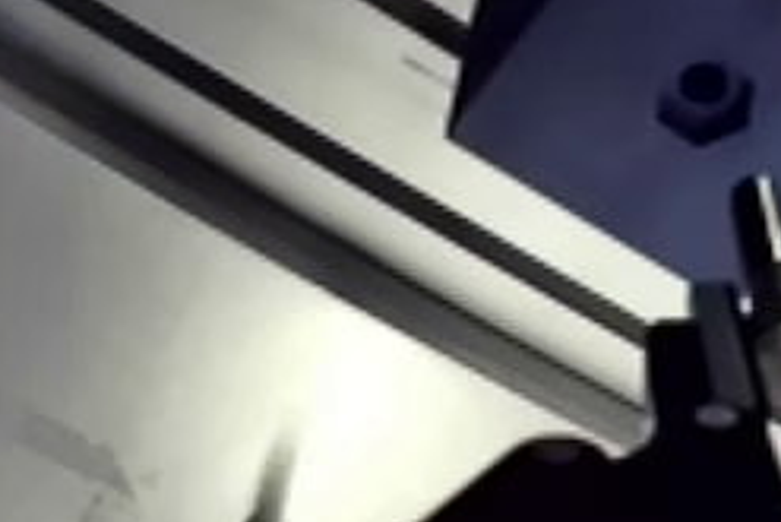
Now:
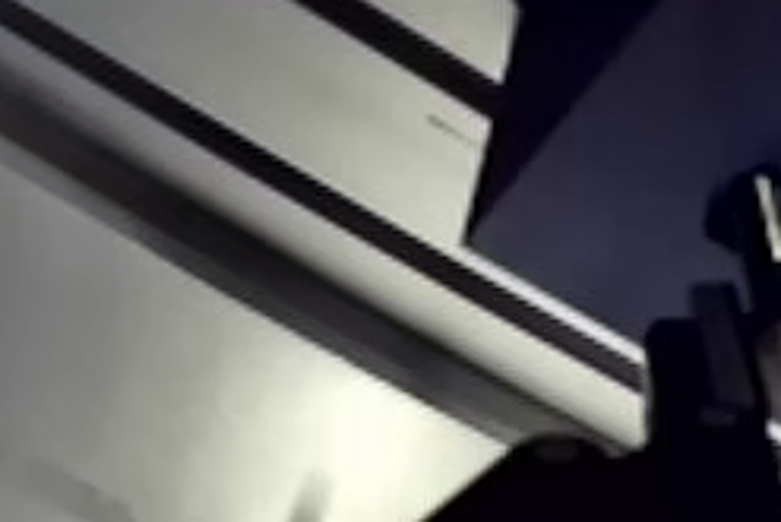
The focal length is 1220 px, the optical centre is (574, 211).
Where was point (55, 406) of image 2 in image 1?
[46, 352]
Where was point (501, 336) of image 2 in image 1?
[466, 270]
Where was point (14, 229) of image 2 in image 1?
[16, 174]
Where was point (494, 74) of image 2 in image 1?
[464, 16]
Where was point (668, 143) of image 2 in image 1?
[625, 38]
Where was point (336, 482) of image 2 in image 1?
[313, 416]
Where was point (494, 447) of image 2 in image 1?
[469, 389]
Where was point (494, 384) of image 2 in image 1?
[460, 317]
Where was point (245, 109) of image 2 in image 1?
[235, 55]
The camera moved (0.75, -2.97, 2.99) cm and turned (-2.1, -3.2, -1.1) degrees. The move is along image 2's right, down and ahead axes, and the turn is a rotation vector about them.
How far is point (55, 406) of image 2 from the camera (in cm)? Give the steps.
Match in image 1: (46, 352)
Lens distortion: too large to triangulate
Depth by eye ≈ 33.3 cm
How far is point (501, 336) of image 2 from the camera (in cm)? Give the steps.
Match in image 1: (466, 270)
Lens distortion: small
Corrected for the turn = (466, 270) rotated by (2.1, 3.2, 1.1) degrees = (534, 224)
Parallax in y = 224 - 336 = -112 px
Pixels from centre = 224 - 211 = 13 px
Depth = (focal length · move down - pixels from centre · move ahead) / parallax = (1220 · (-2.97) - 13 · 2.99) / (-112) = (-3623.4 - 38.87) / (-112) = -3662.27 / (-112) = 32.7 cm
